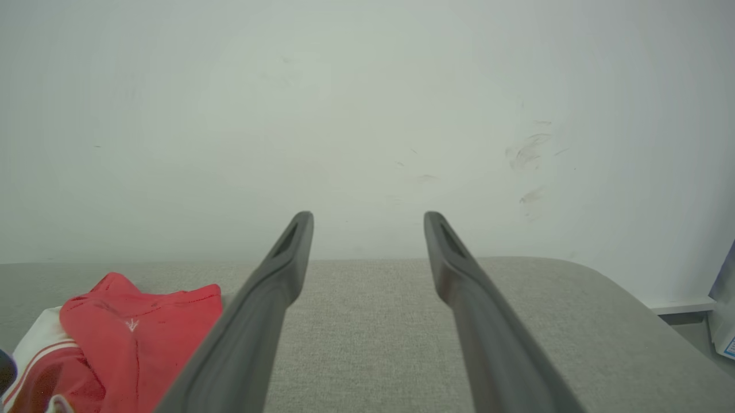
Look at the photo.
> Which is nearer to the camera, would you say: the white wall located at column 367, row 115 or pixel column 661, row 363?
pixel column 661, row 363
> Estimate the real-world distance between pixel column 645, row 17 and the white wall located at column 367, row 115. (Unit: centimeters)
49.6cm
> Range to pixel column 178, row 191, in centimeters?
56.4cm
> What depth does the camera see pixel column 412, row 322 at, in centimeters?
28.2cm
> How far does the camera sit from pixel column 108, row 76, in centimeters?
48.7cm
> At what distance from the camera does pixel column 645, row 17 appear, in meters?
0.436m
